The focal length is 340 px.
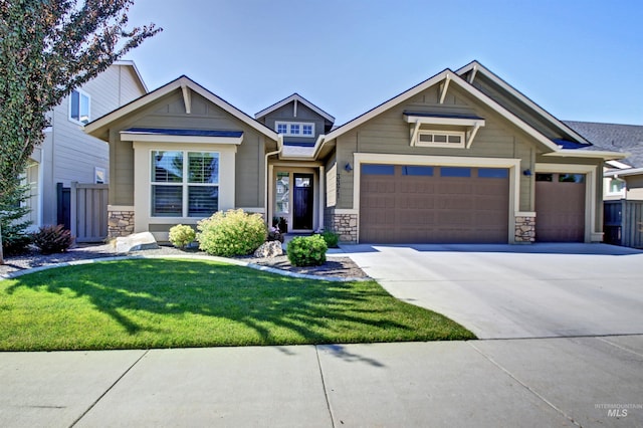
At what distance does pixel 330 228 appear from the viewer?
12.3 m

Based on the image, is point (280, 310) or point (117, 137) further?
point (117, 137)

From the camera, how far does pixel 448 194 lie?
11.7m

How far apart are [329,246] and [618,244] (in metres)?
11.0

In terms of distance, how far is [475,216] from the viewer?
1187 cm

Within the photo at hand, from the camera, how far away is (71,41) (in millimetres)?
5406

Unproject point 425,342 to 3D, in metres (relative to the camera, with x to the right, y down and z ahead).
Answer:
(1.12, 1.39, 3.69)

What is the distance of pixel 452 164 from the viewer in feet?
38.2

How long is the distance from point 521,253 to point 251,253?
768 centimetres

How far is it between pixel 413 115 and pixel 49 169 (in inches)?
502

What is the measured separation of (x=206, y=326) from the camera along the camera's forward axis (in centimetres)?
392

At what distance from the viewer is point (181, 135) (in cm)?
1000

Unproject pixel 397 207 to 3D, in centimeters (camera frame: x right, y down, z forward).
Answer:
(257, -22, 1155)

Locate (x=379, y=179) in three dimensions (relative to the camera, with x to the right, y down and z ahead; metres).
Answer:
(1.94, -1.17, 11.48)

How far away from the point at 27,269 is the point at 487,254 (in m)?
10.8

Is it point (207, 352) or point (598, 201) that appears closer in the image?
point (207, 352)

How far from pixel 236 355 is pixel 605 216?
51.2ft

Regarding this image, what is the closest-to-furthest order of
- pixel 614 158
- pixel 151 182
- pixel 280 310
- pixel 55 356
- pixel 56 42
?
pixel 55 356 → pixel 280 310 → pixel 56 42 → pixel 151 182 → pixel 614 158

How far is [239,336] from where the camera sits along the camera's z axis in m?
3.67

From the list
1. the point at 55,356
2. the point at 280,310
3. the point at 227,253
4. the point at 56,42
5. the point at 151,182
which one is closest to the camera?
the point at 55,356

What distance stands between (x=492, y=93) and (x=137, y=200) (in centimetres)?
1397

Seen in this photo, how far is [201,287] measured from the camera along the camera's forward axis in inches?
215

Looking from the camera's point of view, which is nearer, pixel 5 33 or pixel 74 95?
pixel 5 33
